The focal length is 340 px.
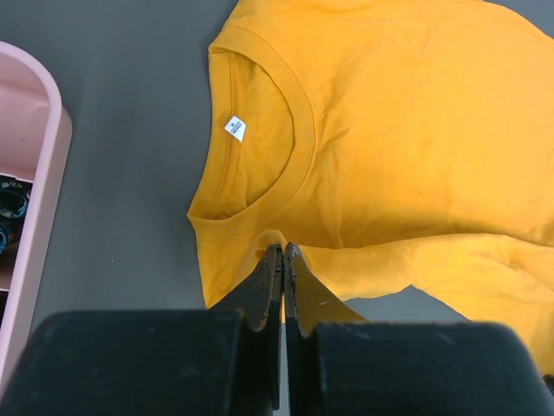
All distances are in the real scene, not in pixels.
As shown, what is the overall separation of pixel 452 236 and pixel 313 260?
0.162 m

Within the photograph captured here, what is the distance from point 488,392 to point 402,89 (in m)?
0.357

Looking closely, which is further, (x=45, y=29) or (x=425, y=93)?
(x=425, y=93)

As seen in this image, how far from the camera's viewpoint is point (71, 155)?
0.820 feet

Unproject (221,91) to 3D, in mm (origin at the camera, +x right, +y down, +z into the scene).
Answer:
(-45, -95, 278)

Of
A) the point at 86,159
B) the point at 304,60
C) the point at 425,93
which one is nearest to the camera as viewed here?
the point at 86,159

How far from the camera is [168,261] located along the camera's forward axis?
0.282m

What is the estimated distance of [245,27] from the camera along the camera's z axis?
0.270 meters

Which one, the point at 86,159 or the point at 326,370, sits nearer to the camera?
the point at 326,370

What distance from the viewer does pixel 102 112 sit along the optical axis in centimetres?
25.4

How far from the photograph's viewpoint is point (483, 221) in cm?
40.3

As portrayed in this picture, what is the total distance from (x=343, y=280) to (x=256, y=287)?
0.250 meters

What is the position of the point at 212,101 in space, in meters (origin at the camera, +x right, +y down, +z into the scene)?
(-0.053, -0.087, 0.278)

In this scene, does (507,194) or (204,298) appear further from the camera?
(507,194)

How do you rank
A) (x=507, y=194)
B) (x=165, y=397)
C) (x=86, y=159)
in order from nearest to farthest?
(x=165, y=397)
(x=86, y=159)
(x=507, y=194)

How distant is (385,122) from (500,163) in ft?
0.595

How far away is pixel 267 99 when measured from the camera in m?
0.287

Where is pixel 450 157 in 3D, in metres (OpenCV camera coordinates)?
(0.193, -0.056, 0.374)

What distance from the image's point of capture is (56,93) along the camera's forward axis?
0.165 metres

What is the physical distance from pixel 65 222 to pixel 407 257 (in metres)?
0.315

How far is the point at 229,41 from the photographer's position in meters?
0.266

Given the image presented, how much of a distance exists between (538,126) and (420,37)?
0.213m

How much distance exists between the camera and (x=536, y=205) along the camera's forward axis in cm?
43.6
